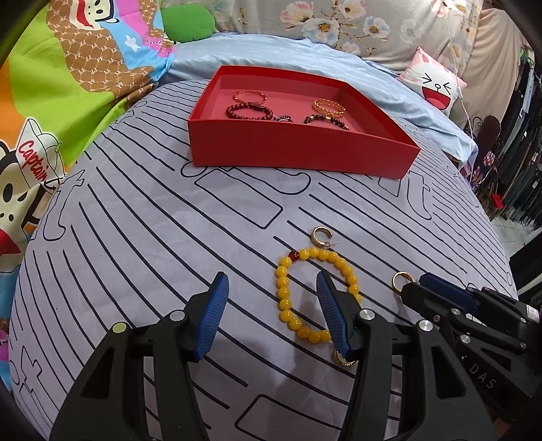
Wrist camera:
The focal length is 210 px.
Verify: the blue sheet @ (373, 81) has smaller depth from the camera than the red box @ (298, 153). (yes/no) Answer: no
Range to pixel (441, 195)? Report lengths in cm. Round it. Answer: around 22 centimetres
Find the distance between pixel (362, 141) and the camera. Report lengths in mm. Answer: around 171 millimetres
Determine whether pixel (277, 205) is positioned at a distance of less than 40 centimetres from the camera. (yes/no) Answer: yes
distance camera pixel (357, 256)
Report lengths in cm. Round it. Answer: around 15 centimetres
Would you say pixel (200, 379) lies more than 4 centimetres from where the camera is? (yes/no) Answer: yes
